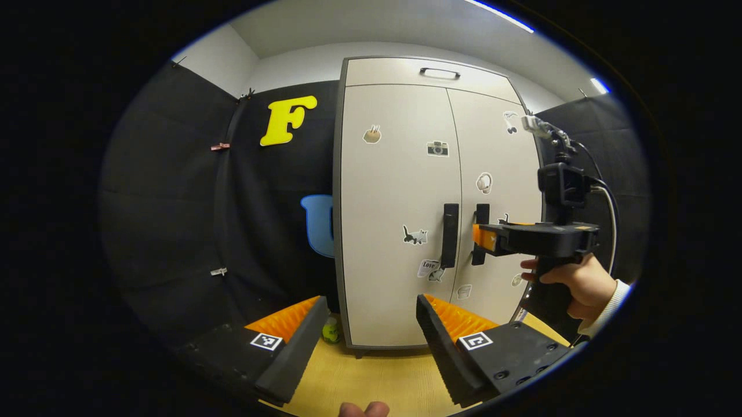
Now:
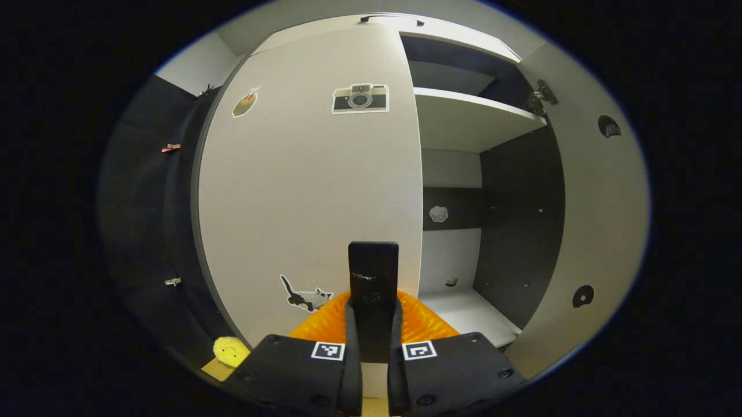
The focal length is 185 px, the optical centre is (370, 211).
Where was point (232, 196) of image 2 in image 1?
[376, 187]
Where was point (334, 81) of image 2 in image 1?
[424, 134]
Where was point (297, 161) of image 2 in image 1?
[414, 173]
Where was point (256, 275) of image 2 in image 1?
[387, 227]
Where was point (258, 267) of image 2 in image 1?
[390, 222]
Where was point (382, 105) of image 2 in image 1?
[447, 151]
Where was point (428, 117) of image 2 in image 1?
hidden
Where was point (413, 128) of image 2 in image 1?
[459, 162]
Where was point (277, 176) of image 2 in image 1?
[405, 179]
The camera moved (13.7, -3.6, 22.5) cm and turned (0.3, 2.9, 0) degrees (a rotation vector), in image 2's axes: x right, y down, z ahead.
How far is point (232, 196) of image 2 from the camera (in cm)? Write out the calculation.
In image 1: (376, 187)
Lens distortion: too large to triangulate
Depth by eye ≈ 15.4 cm
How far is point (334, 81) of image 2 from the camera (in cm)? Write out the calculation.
In image 1: (424, 134)
Lens distortion: too large to triangulate
Depth by eye ≈ 14.4 cm
